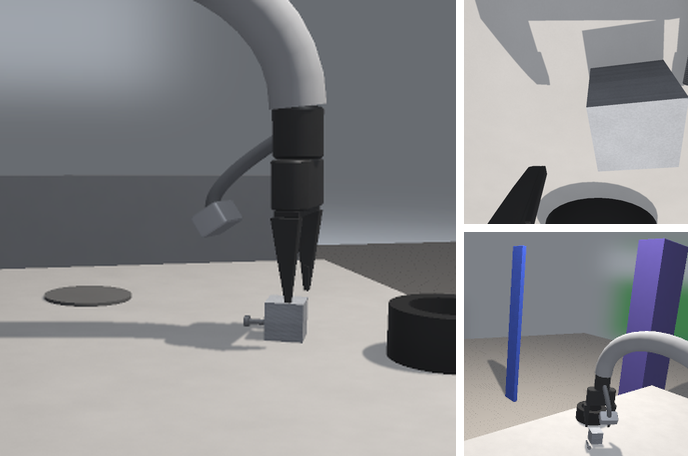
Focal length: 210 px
Estimate the real-world distance between the spot at (x=576, y=87) and the cube at pixel (x=636, y=116). Reply in plain English. Estimated: 47 mm.
How far from the camera would you say the cube at pixel (x=636, y=116) is? Reply in plain English. About 78 mm.
How much distance lies between the spot at (x=578, y=223) and the spot at (x=589, y=184), point to point? Reply in plain English. Around 31 mm.
what's the real distance the spot at (x=621, y=29) to the spot at (x=626, y=159)
Reply in plain English. ~61 mm
How much larger is the depth of the spot at (x=495, y=181) than that of the spot at (x=576, y=87)? Reply in plain English. Estimated 58 mm.
Camera-to-spot at (x=589, y=184) range? Reply in plain English. Looks like 166 mm.
Calculate the distance from the spot at (x=564, y=216) to the spot at (x=495, y=181). Reply in plain English. ~65 mm
